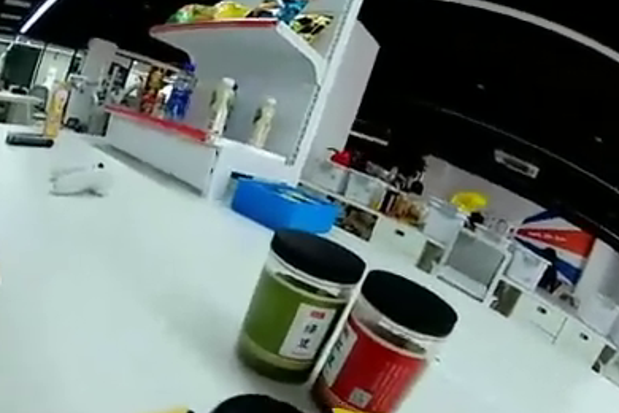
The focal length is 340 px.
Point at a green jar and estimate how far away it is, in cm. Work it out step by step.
Pixel: (294, 307)
Edge pixels: (255, 285), (334, 326)
Apparent span = sqrt((334 - 255)^2 + (326 - 285)^2) = 89 px
Physical span: about 7.5 cm
Distance from the camera = focal length * physical span / apparent span = 340 * 7.5 / 89 = 28.7 cm
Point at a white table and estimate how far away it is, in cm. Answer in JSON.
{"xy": [40, 345], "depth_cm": 21.7}
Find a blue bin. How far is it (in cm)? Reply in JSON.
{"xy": [283, 205], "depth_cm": 79.0}
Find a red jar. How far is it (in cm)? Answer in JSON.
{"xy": [384, 345], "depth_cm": 22.6}
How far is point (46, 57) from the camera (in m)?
4.725
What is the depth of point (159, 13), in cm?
403.8
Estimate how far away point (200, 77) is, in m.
1.247
